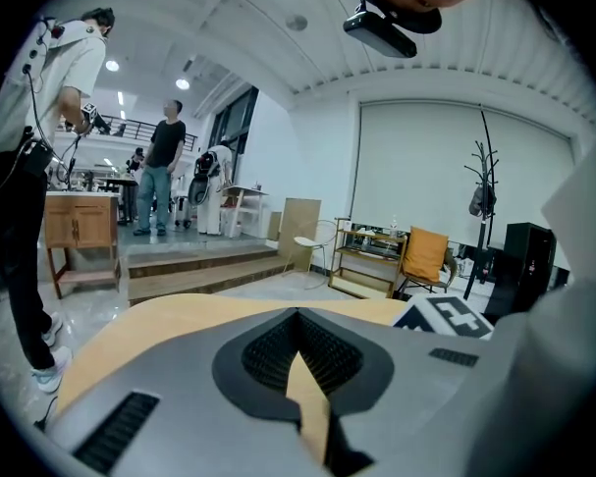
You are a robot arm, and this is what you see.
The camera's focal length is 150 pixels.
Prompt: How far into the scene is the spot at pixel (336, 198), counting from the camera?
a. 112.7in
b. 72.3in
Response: b.

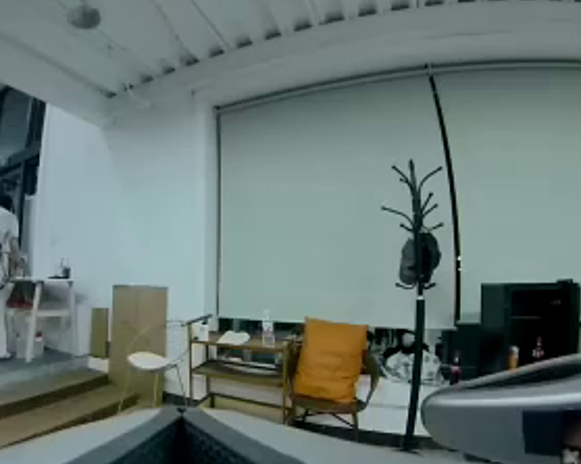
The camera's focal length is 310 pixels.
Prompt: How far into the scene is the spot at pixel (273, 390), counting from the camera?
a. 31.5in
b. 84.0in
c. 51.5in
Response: b.

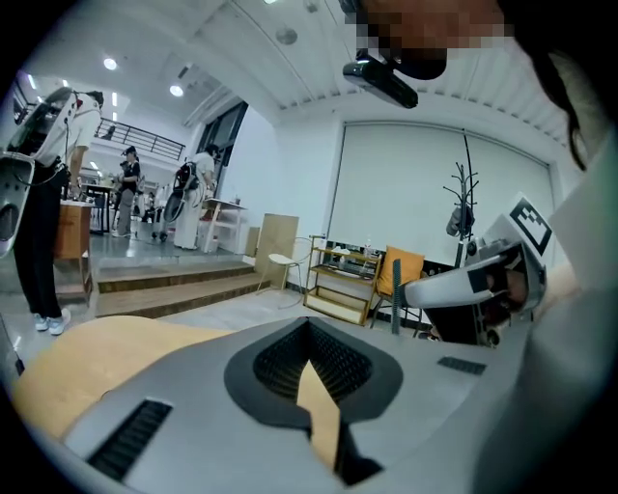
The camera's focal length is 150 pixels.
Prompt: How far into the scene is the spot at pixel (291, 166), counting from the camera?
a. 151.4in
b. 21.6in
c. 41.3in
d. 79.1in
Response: d.

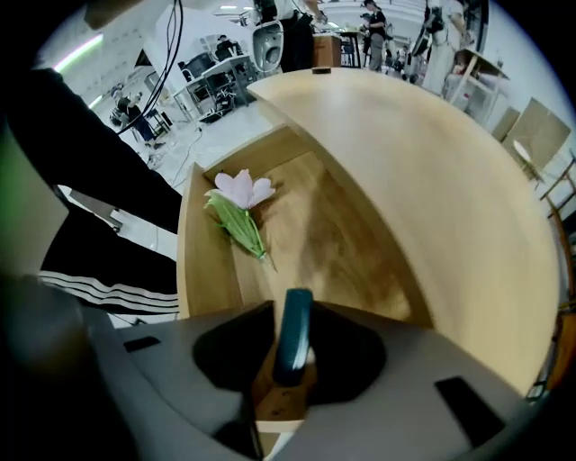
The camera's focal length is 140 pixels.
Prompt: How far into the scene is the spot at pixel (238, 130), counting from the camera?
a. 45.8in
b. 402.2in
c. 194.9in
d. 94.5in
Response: a.

